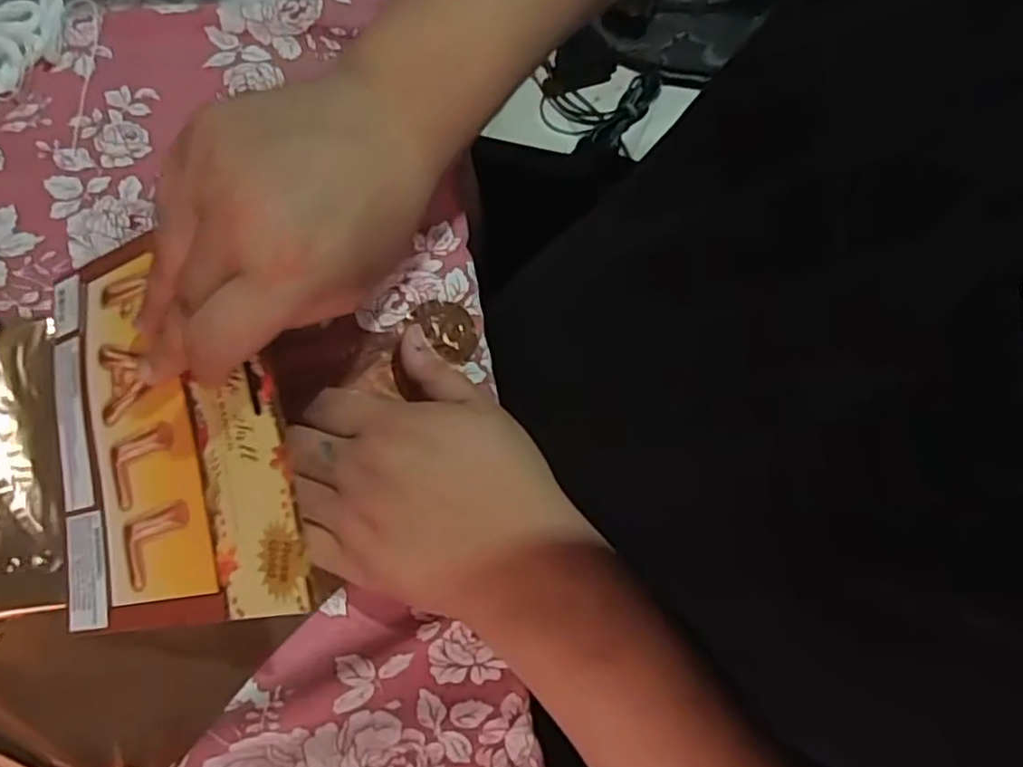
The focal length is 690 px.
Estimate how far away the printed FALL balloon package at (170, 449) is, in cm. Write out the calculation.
Edges: (144, 240), (170, 629)
True size: about 18.7 cm
Apparent size = sqrt((170 - 144)^2 + (629 - 240)^2) = 390 px
Distance = focal length * true size / apparent size = 690 * 18.7 / 390 = 33.1 cm
